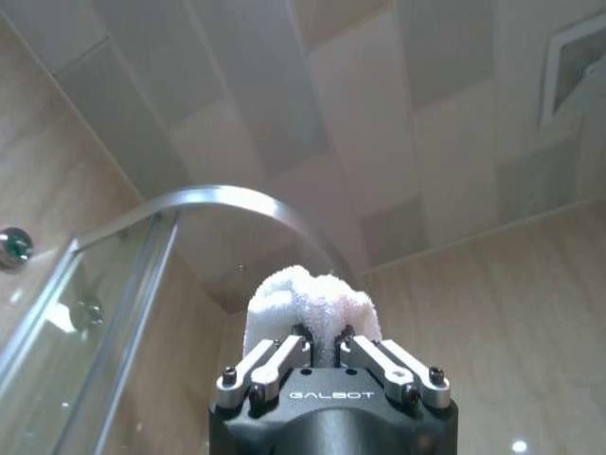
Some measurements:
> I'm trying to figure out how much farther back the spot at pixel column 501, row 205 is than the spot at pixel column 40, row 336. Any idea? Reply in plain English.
Close to 18.2 inches.
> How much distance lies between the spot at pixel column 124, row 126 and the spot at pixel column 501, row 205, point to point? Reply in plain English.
Best guess: 63.8 inches.
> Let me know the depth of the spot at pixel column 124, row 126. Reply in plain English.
It's roughly 48.1 inches from the lens.
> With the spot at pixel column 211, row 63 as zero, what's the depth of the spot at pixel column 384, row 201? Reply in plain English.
11.5 inches behind.
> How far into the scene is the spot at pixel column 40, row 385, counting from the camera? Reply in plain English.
Estimated at 35.2 inches.
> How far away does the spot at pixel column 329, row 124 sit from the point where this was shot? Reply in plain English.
Roughly 47.1 inches from the viewpoint.
